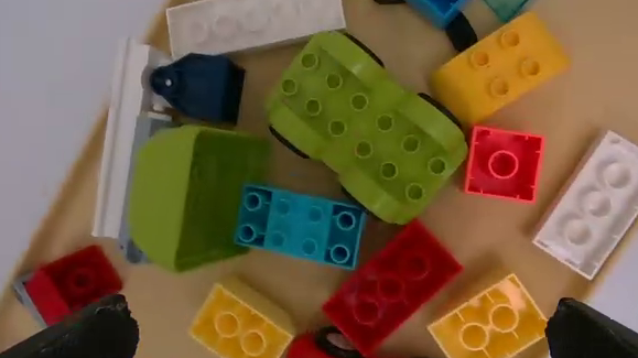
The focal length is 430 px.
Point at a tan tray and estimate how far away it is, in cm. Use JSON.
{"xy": [613, 14], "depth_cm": 21.1}
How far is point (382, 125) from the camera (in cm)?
20.8
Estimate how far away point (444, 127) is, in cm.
20.2
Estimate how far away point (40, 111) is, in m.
0.269
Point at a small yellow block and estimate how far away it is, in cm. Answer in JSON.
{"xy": [500, 321], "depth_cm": 19.9}
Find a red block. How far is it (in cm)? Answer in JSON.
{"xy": [412, 268], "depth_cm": 20.5}
